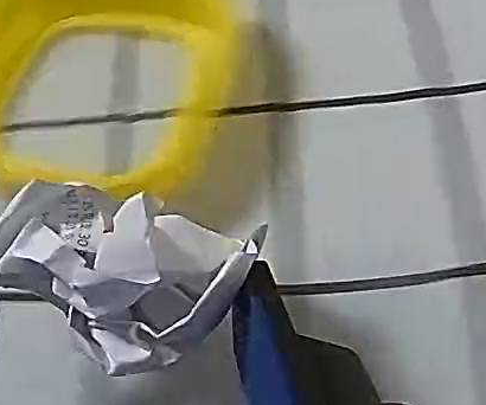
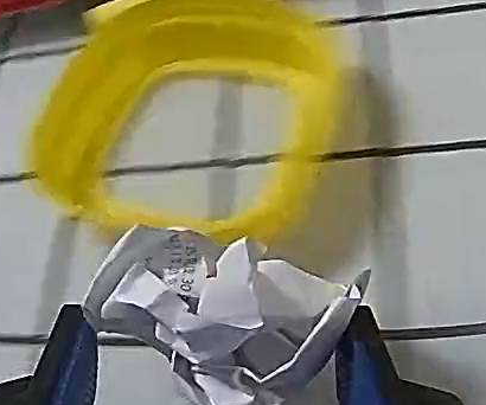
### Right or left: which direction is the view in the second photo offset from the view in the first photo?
Left.

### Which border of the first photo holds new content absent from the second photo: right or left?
Right.

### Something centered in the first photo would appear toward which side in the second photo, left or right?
Right.

